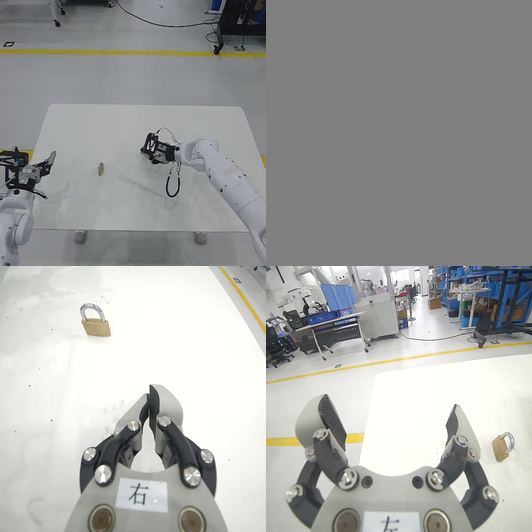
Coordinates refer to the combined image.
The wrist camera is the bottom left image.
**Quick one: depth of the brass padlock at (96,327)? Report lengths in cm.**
about 21.7 cm

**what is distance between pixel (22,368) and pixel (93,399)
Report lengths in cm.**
about 15.0 cm

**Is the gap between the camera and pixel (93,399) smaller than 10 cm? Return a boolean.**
false

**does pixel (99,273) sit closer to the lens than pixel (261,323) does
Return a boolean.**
true

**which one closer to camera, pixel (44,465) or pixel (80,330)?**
pixel (44,465)

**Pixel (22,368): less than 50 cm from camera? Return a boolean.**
true

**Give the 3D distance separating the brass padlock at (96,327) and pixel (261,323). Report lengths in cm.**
about 215.1 cm

